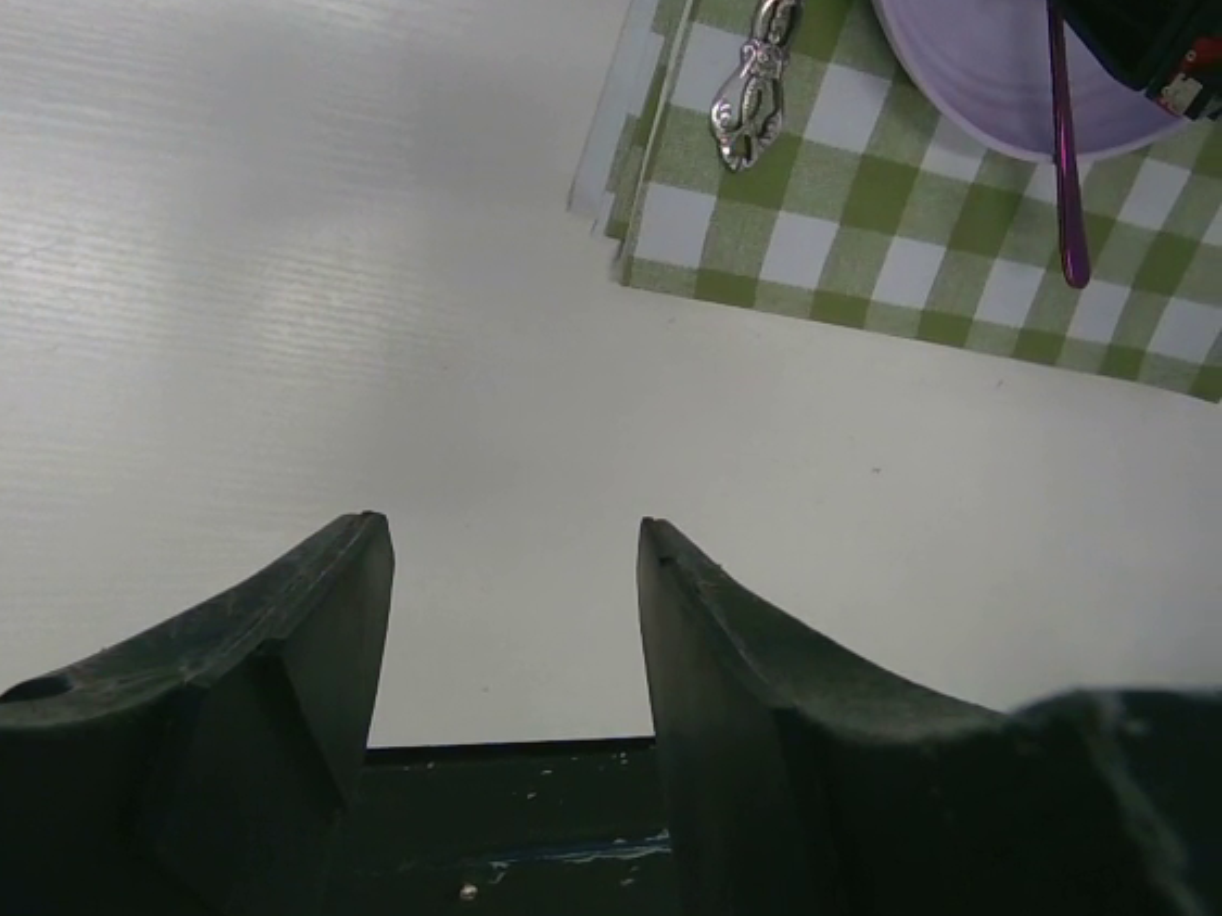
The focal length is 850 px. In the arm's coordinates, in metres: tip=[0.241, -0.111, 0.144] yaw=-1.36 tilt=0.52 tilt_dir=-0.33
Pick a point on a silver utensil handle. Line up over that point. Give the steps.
Silver utensil handle: pixel (765, 83)
Going straight down, the gripper lands at: (404, 305)
Gap right in the image ≈ 0.118 m
Gap up in the image ≈ 0.064 m
Image right, in the arm's axes = (cos(yaw), sin(yaw)) = (cos(-1.36), sin(-1.36)) = (0.209, -0.978)
Image up, in the arm's axes = (-sin(yaw), cos(yaw)) = (0.978, 0.209)
Move = gap right × image right + gap up × image up = 0.118 × (0.209, -0.978) + 0.064 × (0.978, 0.209) = (0.087, -0.102) m
Goal = tip + move = (0.241, -0.111) + (0.087, -0.102) = (0.328, -0.213) m
Length of the move = √(0.087² + (-0.102)²) = 0.134 m
Lined up to begin with (within 0.02 m)? 0.134 ≥ 0.02, so no
